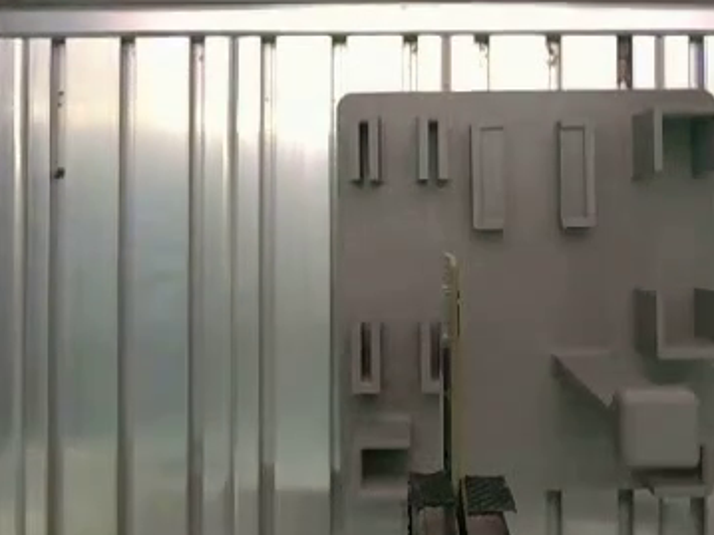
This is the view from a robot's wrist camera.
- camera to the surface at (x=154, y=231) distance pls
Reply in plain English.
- It's 0.447 m away.
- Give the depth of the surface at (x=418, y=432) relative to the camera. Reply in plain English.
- The surface at (x=418, y=432) sits about 0.437 m away.
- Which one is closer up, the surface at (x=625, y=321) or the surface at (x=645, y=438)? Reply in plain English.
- the surface at (x=645, y=438)
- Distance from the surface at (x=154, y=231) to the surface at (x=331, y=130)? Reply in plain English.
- I get 0.114 m.
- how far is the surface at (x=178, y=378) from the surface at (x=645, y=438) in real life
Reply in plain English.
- Around 0.262 m.
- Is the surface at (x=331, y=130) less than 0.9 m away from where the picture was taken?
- Yes.
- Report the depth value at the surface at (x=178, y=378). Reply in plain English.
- Depth: 0.452 m.
